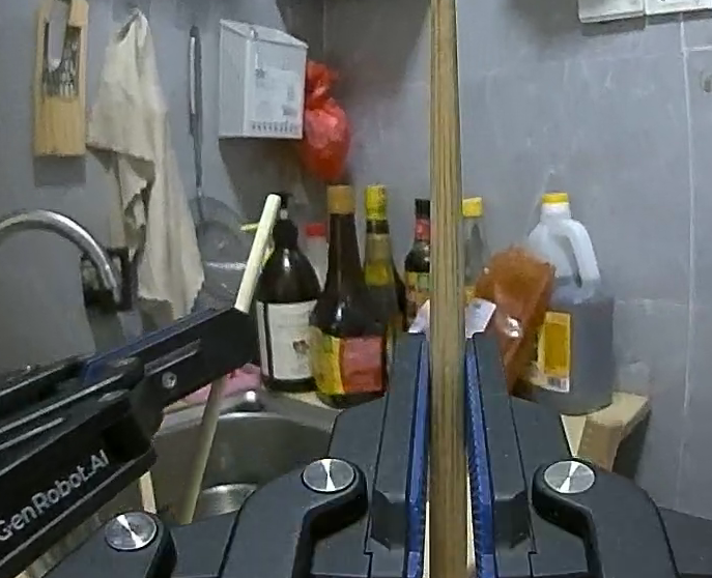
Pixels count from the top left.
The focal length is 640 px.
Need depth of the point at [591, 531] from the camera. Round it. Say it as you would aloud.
Three inches
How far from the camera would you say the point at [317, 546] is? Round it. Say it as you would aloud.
Three inches
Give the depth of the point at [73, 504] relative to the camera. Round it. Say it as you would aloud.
Five inches
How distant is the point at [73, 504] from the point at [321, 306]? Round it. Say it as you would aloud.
Twenty-six inches
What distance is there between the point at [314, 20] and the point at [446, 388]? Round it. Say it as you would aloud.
Thirty-nine inches
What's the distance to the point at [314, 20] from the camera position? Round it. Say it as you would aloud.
Thirty-eight inches
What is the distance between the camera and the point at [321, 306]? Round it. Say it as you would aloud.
Thirty-one inches
